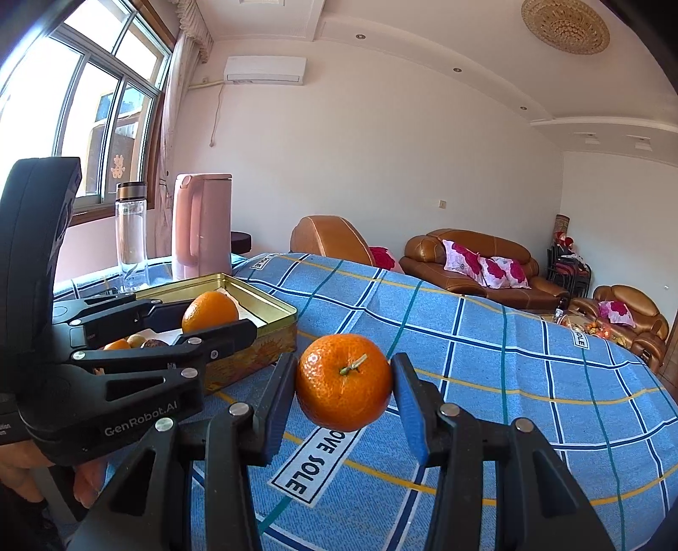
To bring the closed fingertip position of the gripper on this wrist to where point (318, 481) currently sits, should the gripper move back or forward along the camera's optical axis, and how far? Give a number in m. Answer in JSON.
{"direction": "forward", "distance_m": 0.021}

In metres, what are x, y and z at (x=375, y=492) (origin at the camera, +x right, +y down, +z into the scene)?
(0.023, 0.142, 0.143)

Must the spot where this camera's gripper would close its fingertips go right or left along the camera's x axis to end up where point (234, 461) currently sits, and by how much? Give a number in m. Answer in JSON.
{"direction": "left", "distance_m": 0.028}

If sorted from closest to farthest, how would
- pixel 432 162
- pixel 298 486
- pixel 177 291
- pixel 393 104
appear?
pixel 298 486 < pixel 177 291 < pixel 393 104 < pixel 432 162

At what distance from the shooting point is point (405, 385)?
0.300ft

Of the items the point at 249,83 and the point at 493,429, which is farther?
the point at 249,83

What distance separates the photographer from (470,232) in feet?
8.826

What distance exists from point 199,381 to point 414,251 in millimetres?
2638

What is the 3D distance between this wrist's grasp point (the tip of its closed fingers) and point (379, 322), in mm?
250

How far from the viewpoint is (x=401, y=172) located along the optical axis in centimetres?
248.9

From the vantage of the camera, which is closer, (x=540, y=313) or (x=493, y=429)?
(x=493, y=429)

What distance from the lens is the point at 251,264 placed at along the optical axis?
529 millimetres

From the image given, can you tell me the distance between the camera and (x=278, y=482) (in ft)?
0.472

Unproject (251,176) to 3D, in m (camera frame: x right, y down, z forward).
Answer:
(-0.875, -1.110, 2.220)

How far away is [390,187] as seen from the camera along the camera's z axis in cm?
252.4

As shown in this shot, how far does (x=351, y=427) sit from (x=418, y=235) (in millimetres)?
2877

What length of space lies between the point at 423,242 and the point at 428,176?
30.54 inches

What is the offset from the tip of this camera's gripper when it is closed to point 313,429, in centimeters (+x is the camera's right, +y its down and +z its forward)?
(-2.5, 8.1, 7.1)

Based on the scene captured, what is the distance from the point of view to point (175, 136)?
181.0 centimetres

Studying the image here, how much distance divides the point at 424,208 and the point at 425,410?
290.6 centimetres

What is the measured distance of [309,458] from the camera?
16.9 cm

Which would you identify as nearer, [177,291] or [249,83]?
[177,291]

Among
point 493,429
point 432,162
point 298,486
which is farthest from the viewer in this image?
point 432,162

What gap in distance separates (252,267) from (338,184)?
216.6cm

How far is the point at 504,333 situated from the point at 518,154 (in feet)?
12.335

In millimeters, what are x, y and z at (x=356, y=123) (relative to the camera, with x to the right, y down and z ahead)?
(140, -1695, 2217)

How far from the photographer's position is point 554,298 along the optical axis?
230.4 centimetres
